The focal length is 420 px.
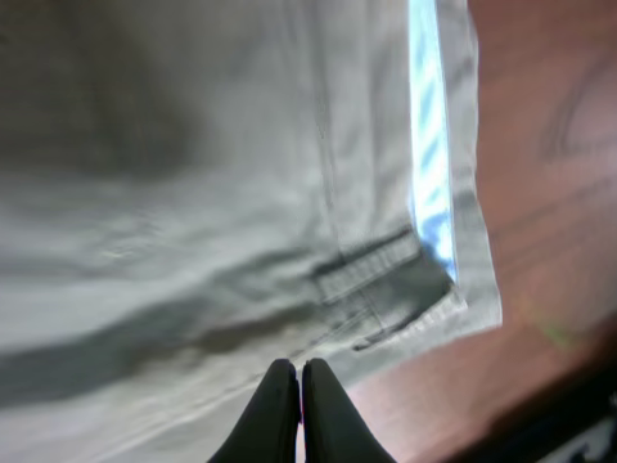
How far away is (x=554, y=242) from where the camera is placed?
236 mm

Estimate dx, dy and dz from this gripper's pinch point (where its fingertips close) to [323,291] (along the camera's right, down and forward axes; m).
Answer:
(0.009, -0.010, 0.069)

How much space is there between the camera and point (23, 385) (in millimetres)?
161

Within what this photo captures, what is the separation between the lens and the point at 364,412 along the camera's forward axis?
0.228 metres

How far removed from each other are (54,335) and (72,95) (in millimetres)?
92

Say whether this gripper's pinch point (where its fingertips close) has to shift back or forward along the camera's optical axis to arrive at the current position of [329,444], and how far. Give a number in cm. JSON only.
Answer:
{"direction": "back", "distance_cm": 3.5}

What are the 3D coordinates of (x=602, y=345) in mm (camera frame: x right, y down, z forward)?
(196, 76, 280)

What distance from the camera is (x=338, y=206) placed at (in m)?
0.160

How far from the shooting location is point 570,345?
26.9cm

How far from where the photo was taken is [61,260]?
151mm

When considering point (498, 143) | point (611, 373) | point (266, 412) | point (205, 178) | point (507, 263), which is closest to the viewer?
point (266, 412)

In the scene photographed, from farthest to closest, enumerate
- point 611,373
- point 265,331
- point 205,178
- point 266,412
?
1. point 611,373
2. point 265,331
3. point 205,178
4. point 266,412

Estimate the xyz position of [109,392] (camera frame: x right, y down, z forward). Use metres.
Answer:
(-0.085, 0.069, 0.176)

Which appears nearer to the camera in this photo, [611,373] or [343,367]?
[343,367]

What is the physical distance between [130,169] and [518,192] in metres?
0.185

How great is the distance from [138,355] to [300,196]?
9.6 cm

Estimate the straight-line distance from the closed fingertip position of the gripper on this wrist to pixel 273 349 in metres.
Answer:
0.094

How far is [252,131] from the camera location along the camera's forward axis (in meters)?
0.160

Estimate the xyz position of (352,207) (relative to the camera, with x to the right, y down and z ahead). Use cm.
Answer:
(1.7, -0.9, 16.0)

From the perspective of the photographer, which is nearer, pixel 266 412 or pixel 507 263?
pixel 266 412

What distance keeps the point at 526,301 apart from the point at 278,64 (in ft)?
0.631

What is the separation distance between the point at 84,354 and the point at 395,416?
0.166m

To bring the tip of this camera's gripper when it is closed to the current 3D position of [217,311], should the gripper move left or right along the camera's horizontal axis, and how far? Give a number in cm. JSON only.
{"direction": "left", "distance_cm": 3.6}

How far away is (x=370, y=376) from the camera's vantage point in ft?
0.723

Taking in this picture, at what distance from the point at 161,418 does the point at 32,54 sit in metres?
0.155

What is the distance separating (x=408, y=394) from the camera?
23.5 cm
